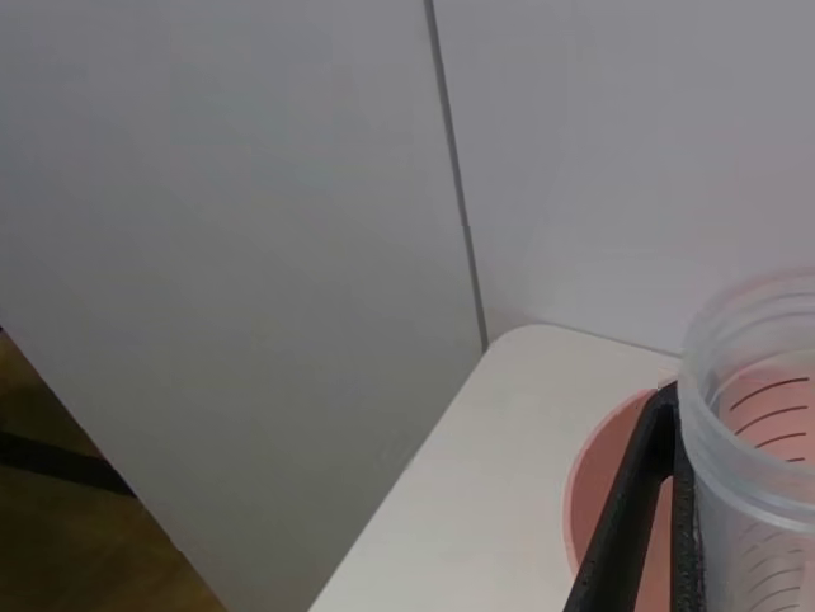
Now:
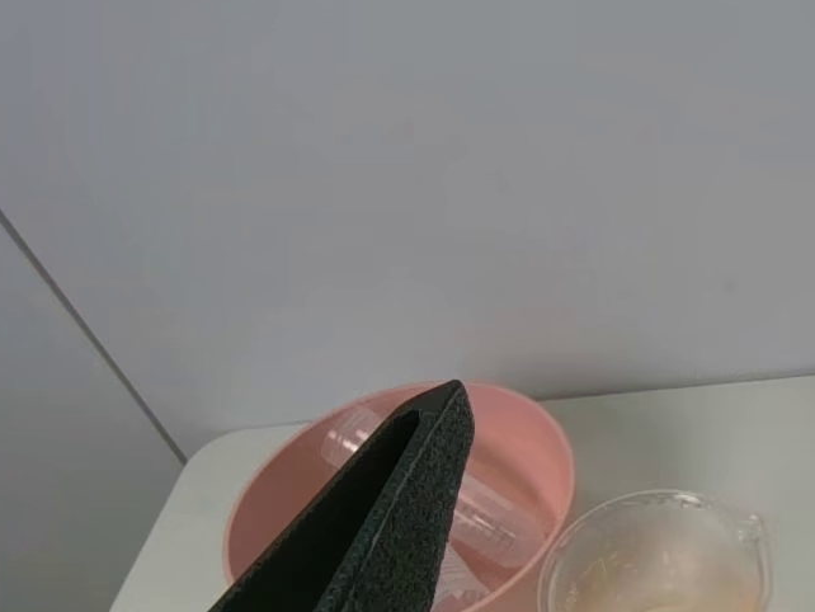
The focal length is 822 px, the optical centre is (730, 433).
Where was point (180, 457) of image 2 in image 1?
[483, 333]
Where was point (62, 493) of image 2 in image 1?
[358, 321]
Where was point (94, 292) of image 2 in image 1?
[482, 151]
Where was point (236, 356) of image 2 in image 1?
[583, 258]
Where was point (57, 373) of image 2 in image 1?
[408, 215]
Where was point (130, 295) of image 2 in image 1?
[514, 165]
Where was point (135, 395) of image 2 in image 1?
[467, 259]
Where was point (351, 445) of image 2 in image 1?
[690, 411]
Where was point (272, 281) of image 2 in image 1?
[659, 200]
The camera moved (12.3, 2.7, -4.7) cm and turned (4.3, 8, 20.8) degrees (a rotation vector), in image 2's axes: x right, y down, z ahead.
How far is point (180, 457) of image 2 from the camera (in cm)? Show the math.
In image 1: (483, 333)
Lens distortion: small
Corrected for the turn = (483, 333) rotated by (-4.3, -8, -20.8) degrees = (345, 510)
Shift in x = 345 − 180 = 165 px
Pixels from centre = 345 − 730 = -385 px
Depth = (focal length × move right − pixels from centre × move ahead) / shift = (822 × 12.3 − (-385) × (-4.7)) / 165 = (10110.6 − 1809.5) / 165 = 8301.1 / 165 = 50.3 cm
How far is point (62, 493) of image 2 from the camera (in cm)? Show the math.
In image 1: (358, 321)
Lens distortion: too large to triangulate
Depth ≈ 51.1 cm
